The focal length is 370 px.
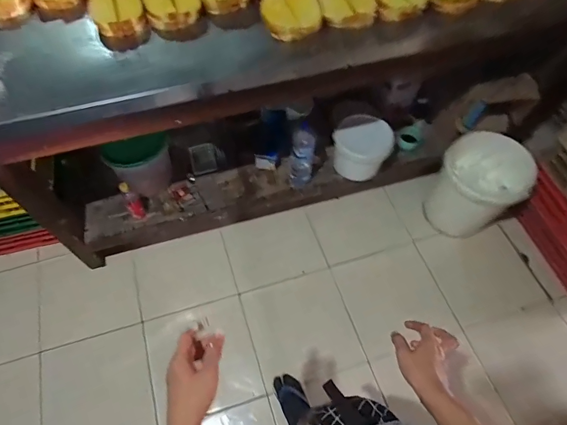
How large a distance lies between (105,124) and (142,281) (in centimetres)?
67.9

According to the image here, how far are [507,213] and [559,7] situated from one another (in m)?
0.787

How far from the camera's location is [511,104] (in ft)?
4.861

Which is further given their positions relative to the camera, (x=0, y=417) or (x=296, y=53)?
(x=0, y=417)

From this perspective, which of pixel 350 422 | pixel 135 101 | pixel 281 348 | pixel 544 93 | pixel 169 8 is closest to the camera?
pixel 350 422

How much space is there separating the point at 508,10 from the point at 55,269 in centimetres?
187.7

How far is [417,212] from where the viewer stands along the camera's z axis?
67.35 inches

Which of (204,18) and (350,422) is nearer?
(350,422)

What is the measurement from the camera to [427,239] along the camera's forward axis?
1.717 metres

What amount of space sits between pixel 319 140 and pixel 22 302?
146.9 centimetres

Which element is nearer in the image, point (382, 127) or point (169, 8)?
point (169, 8)

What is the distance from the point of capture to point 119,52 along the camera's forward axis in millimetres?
1015

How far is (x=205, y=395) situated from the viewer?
444 mm

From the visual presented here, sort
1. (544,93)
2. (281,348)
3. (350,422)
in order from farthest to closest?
(544,93)
(281,348)
(350,422)

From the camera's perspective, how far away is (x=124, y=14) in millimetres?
1019

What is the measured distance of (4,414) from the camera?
130.8 centimetres

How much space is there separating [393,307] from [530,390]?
0.657m

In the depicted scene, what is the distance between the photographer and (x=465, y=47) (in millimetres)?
1442

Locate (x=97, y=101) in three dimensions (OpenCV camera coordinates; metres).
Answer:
(-0.557, -0.330, 1.101)

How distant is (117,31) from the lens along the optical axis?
1.003 m

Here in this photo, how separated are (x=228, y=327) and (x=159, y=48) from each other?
1.026 m

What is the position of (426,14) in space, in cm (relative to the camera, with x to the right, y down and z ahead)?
(39.6, -55.2, 109.5)

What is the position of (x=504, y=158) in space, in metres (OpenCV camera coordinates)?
(0.827, -0.200, 1.470)
